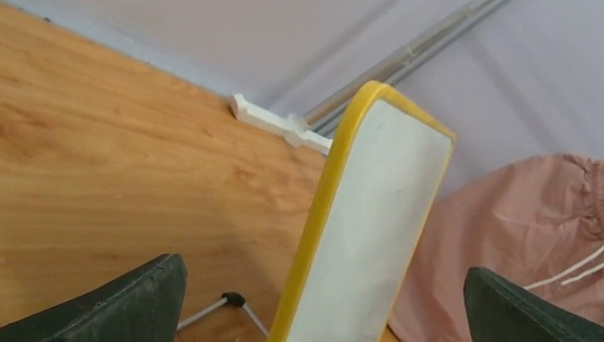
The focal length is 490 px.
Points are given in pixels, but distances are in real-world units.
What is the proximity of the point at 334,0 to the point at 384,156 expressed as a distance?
566mm

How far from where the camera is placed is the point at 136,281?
4.56 inches

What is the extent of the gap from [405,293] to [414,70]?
463 millimetres

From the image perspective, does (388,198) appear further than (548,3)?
No

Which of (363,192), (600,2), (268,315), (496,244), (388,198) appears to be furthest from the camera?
(600,2)

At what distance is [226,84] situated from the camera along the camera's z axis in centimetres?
76.3

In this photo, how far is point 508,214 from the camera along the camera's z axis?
0.72 m

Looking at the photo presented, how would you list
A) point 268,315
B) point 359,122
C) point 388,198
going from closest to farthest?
point 359,122 → point 388,198 → point 268,315

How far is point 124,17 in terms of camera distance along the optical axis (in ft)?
1.87

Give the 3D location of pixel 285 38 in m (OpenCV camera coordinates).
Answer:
(-0.024, -0.197, 0.748)

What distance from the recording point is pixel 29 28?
0.46 metres

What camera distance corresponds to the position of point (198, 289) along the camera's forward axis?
0.43 meters

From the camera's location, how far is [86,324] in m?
0.09

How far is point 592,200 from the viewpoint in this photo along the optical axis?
2.215 feet

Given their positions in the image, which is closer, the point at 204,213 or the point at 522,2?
the point at 204,213

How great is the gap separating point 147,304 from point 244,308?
0.36 metres

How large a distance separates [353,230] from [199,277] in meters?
0.26

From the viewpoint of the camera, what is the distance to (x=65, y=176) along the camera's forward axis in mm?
385

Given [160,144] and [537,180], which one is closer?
[160,144]

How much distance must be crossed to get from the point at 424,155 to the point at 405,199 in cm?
3.2

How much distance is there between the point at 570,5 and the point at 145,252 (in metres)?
0.85

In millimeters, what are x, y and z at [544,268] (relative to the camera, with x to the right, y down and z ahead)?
(351, 140, 674)

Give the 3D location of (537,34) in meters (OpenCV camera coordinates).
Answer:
(0.435, -0.252, 0.894)
